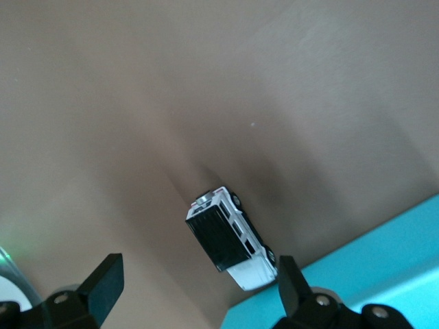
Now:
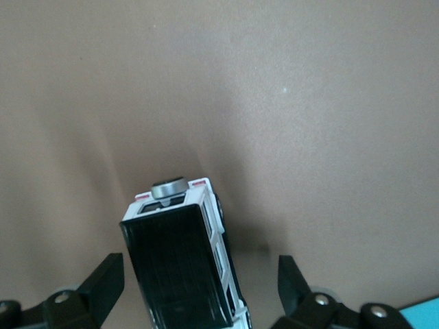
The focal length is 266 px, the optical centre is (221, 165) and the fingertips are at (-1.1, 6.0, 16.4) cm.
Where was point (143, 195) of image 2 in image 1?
[195, 202]
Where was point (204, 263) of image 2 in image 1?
[228, 232]
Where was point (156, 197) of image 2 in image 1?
[198, 204]
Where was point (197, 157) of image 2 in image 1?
[217, 175]
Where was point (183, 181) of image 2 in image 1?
[210, 193]
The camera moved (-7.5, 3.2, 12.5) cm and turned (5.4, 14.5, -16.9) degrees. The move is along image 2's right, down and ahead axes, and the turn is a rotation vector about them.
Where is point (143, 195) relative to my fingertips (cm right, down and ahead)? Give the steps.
Match in image 1: (195, 202)
Lens distortion: small
With the camera's turn undone = (195, 202) rotated by (-5.4, -14.5, 16.9) degrees = (109, 211)
Parallax in x = 109 - 143 = -34 px
Pixels from centre = 109 - 221 = -112 px
Depth = (focal length * move right - pixels from centre * move ahead) / parallax = (266 * (-7.5) - (-112) * 12.5) / (-34) = (-1995 - (-1400)) / (-34) = -595 / (-34) = 17.5 cm
Right of the camera = (x - centre x) * depth / focal length = (143 - 221) * 17.5 / 266 = -5.1 cm
Down from the camera = (y - centre y) * depth / focal length = (195 - 165) * 17.5 / 266 = 2.0 cm
From the fingertips = (right, down, depth) - fingertips = (-5.1, 2.0, 17.5) - (-1.1, 6.0, 16.4) = (-4.0, -4.0, 1.1) cm
Between the fingers? no
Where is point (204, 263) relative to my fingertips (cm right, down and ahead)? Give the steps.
Match in image 1: (228, 232)
Lens distortion: small
With the camera's turn undone = (228, 232) rotated by (-5.4, -14.5, 16.9) degrees = (134, 251)
Parallax in x = 134 - 204 = -70 px
Pixels from centre = 134 - 221 = -87 px
Depth = (focal length * move right - pixels from centre * move ahead) / parallax = (266 * (-7.5) - (-87) * 12.5) / (-70) = (-1995 - (-1087.5)) / (-70) = -907.5 / (-70) = 13.0 cm
Right of the camera = (x - centre x) * depth / focal length = (204 - 221) * 13.0 / 266 = -0.8 cm
Down from the camera = (y - centre y) * depth / focal length = (263 - 165) * 13.0 / 266 = 4.8 cm
From the fingertips = (right, down, depth) - fingertips = (-0.8, 4.8, 13.0) - (-1.1, 6.0, 16.4) = (0.3, -1.2, -3.4) cm
Between the fingers? maybe
